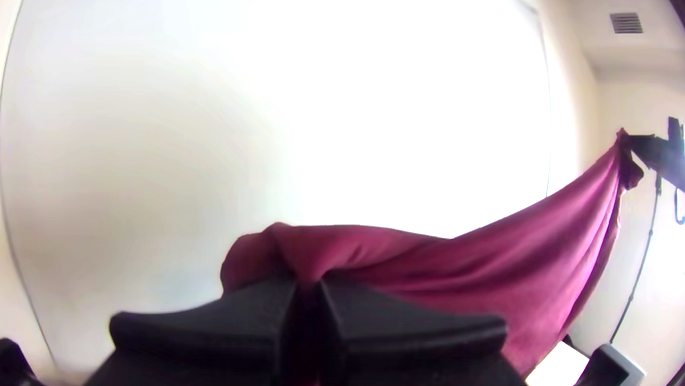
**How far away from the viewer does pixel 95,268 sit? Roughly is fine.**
Its depth is about 15 in.

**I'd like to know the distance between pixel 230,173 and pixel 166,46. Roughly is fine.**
About 11 in apart.

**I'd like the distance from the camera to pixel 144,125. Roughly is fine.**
16 in, roughly.

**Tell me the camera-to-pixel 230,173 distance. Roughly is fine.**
Pixel 230,173 sits about 19 in away.

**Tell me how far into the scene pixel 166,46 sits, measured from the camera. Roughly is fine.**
Looks like 15 in.

